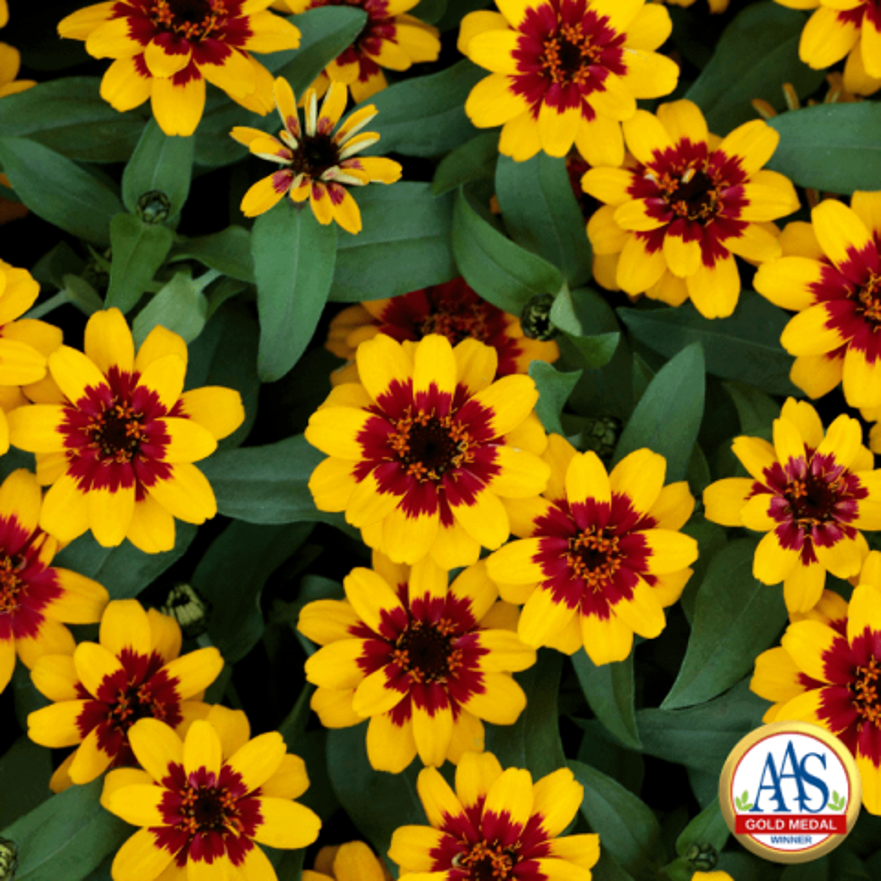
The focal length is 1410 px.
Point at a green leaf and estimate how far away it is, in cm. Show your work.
Position in the image: (290, 283)
Endpoints: (279, 379), (298, 206)
Span in pixels = sqrt((298 - 279)**2 + (379 - 206)**2) = 174 px
True span ~ 3.8 cm
Distance = focal length * true span / span in pixels = 1410 * 3.8 / 174 = 30.8 cm
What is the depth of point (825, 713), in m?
0.30
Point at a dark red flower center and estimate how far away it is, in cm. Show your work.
Position in the image: (430, 445)
Endpoints: (390, 439), (472, 452)
Span in pixels = sqrt((472 - 390)**2 + (452 - 439)**2) = 83 px
True span ~ 1.8 cm
Distance = focal length * true span / span in pixels = 1410 * 1.8 / 83 = 30.6 cm
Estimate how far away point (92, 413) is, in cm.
29.9
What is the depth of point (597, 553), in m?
0.30
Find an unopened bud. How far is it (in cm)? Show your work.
Position in the image: (188, 610)
Endpoints: (173, 588), (200, 634)
Span in pixels = sqrt((200 - 173)**2 + (634 - 588)**2) = 53 px
True span ~ 1.2 cm
Distance = focal length * true span / span in pixels = 1410 * 1.2 / 53 = 31.9 cm
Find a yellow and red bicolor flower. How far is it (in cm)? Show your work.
Position in the image: (123, 437)
Endpoints: (118, 544), (122, 314)
Span in pixels = sqrt((122 - 118)**2 + (544 - 314)**2) = 230 px
True span ~ 4.9 cm
Distance = focal length * true span / span in pixels = 1410 * 4.9 / 230 = 30.0 cm
